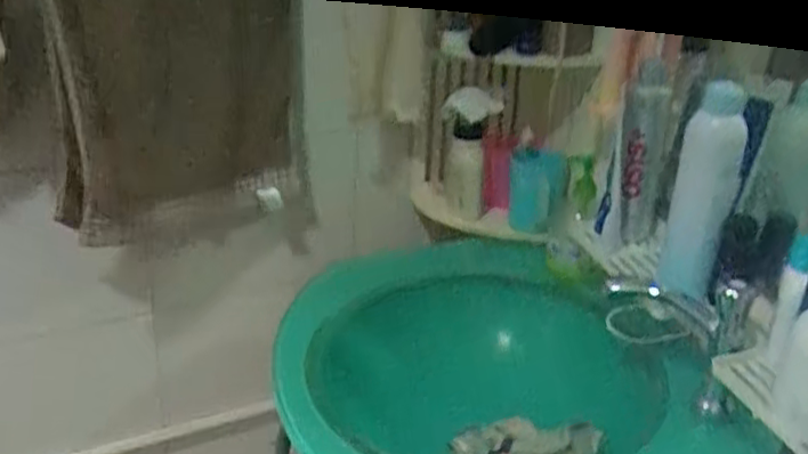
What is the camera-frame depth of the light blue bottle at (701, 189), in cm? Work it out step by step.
Edges: (728, 80), (683, 294)
Physical span parallel to the image plane ≈ 22.2 cm
Span in pixels = √((728 − 683)² + (294 − 80)²) = 219 px
Focal length ≈ 770 px
Depth = focal length × physical span ÷ span in pixels = 770 × 22.2 ÷ 219 = 78.1 cm
